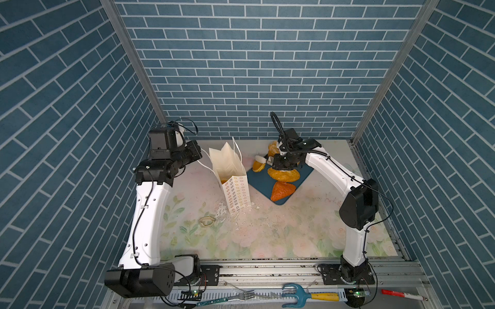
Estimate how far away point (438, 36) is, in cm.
69.8
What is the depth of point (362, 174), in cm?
109.4
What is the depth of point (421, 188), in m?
0.770
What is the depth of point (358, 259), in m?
0.624
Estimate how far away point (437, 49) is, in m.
0.703
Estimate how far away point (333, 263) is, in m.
0.773
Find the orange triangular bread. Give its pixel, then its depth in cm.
(280, 190), 95.5 cm
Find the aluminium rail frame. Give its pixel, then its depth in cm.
(413, 281), 74.6 cm
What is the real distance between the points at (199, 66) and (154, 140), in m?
0.575
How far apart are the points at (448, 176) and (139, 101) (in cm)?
132.5
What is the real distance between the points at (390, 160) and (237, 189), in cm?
76.8
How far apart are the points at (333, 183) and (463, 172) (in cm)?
43.4
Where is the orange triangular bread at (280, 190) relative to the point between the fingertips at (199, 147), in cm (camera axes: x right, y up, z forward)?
34.0, -20.3, 22.9
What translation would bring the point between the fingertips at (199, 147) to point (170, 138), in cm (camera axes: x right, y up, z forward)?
-1.6, 1.7, -20.4
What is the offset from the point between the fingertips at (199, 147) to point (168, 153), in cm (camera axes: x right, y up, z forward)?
-1.3, -2.6, -22.0
